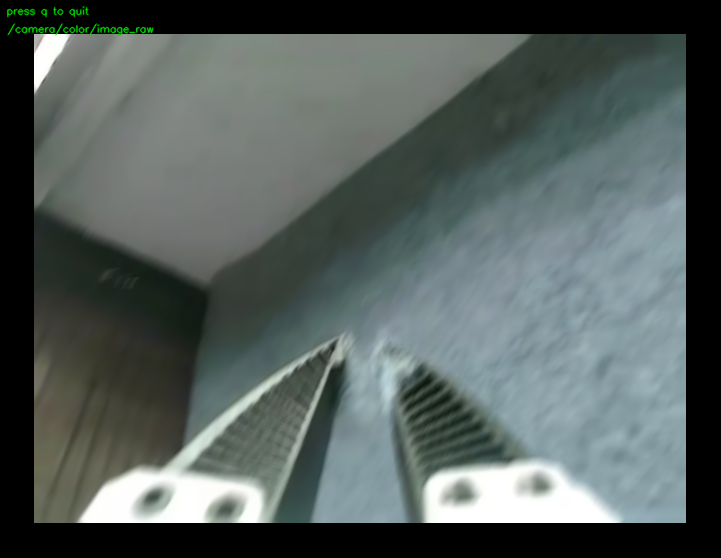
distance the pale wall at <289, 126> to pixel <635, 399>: 39.9cm
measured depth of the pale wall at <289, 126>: 48.9cm
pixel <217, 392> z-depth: 50.8cm
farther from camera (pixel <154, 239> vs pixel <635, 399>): pixel <154, 239>
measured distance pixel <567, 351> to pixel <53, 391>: 48.2cm
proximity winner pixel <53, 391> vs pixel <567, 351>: pixel <567, 351>
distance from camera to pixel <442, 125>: 42.2cm
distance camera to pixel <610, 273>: 27.9cm
